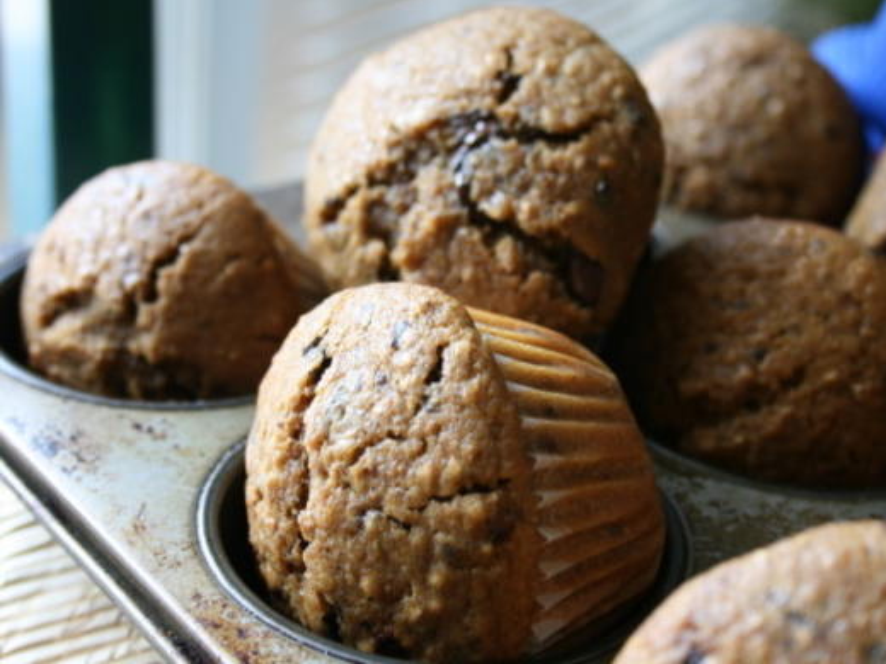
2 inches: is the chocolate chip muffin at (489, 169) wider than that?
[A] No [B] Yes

[B] Yes

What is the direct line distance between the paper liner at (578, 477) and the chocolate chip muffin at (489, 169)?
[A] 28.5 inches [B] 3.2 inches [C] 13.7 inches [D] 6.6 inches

[B] 3.2 inches

